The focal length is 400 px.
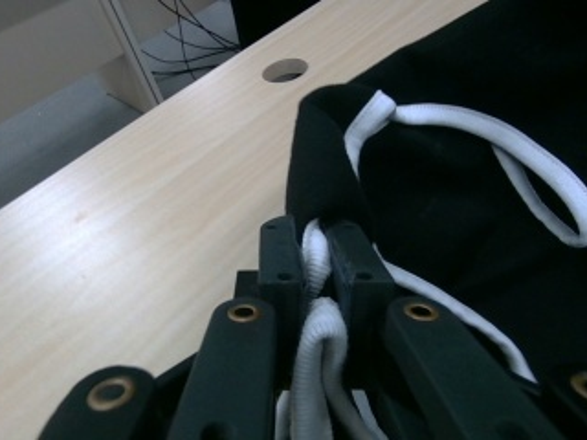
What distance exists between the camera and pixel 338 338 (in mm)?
81

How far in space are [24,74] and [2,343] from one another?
4.419 ft

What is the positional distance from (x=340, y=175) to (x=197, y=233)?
0.568ft

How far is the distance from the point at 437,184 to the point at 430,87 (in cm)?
5.0

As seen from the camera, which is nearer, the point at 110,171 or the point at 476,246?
the point at 476,246

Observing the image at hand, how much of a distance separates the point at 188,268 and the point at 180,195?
7.7cm

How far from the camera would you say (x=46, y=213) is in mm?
333

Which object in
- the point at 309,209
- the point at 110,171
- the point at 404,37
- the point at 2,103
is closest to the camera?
the point at 309,209

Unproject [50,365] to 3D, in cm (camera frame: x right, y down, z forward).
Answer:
(-14.8, 8.9, 23.2)

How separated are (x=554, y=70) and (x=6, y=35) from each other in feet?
4.92

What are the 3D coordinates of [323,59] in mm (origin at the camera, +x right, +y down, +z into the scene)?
(32, -173, 428)

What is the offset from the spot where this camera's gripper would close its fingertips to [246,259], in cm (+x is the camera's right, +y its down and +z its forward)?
(-3.6, 2.0, 14.9)

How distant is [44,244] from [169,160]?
0.12m

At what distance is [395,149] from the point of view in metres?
0.20

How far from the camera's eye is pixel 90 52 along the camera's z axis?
136.8 centimetres

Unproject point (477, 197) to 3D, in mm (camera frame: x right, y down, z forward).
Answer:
(101, -13, 223)

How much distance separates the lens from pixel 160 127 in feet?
1.29

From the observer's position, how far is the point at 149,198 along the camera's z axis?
1.053 feet

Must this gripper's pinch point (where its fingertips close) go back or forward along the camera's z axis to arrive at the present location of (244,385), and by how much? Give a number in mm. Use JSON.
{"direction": "back", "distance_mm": 57}

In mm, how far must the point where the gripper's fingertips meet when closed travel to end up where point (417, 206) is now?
117

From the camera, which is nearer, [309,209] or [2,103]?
[309,209]

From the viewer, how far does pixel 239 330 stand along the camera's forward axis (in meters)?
0.07

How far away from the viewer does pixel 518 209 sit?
0.23 m

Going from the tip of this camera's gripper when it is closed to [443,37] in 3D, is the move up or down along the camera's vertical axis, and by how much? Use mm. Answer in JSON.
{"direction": "up", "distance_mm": 94}

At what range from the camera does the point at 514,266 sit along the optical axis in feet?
0.72

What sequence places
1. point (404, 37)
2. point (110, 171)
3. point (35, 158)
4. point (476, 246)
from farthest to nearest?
1. point (35, 158)
2. point (404, 37)
3. point (110, 171)
4. point (476, 246)

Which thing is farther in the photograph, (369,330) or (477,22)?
(477,22)
